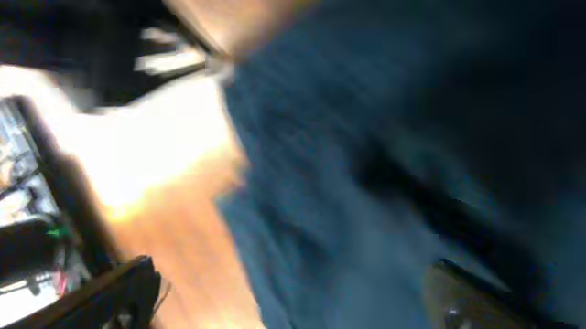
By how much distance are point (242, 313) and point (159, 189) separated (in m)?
0.142

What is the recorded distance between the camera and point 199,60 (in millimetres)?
203

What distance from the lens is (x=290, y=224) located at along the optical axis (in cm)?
22.8

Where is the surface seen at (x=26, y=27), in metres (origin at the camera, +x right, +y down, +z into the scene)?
(-0.108, -0.056, 0.121)

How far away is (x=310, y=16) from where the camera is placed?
0.207 m

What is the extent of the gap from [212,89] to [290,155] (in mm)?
92

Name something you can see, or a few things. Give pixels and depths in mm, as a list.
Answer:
- navy clothes (385, 164): 192 mm

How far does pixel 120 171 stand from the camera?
1.034 ft

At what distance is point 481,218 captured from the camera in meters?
0.172

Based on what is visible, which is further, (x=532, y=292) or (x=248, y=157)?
(x=248, y=157)

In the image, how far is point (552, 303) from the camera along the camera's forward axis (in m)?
0.163

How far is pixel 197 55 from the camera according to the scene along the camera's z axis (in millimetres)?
201

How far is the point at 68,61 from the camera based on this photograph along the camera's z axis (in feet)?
0.436

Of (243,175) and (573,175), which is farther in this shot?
(243,175)

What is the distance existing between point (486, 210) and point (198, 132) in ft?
0.731

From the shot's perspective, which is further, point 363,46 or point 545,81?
point 363,46

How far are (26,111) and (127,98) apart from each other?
0.334 meters

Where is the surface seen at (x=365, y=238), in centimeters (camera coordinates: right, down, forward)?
(5.2, 5.1, 20.3)
